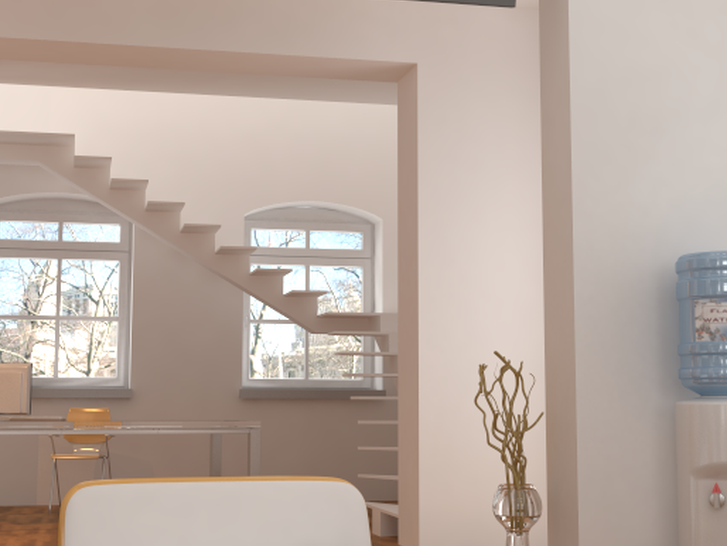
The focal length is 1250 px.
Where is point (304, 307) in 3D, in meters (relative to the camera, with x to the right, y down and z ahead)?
(-0.51, 0.30, 10.82)

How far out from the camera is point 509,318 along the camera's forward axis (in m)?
7.77

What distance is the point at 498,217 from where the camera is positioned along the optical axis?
781 cm

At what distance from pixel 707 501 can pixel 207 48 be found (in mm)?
4113

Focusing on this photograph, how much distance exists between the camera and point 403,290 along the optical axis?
800 cm

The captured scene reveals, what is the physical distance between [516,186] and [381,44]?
1224 millimetres

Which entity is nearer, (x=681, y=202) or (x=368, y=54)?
(x=681, y=202)

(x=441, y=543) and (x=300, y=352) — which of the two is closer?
(x=441, y=543)

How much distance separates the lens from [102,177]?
1055 centimetres

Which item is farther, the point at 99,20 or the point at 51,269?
the point at 51,269

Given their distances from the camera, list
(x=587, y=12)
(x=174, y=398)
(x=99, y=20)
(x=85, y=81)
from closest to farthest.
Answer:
(x=587, y=12) → (x=99, y=20) → (x=85, y=81) → (x=174, y=398)

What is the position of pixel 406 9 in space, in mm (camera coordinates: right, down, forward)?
(270, -1652, 7819)

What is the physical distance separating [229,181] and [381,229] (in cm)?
149

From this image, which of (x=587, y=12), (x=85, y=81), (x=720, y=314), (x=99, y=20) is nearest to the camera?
(x=720, y=314)

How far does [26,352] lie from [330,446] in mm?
3604

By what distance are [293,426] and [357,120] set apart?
291cm

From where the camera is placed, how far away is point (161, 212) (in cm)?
1062

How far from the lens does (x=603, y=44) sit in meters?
5.40

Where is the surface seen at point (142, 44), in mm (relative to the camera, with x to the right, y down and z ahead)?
(-1318, -1360, 7422)

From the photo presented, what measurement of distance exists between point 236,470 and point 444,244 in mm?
4321

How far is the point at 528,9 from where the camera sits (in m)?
8.00

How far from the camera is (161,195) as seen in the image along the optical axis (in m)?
11.3

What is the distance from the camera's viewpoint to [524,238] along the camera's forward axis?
7839mm
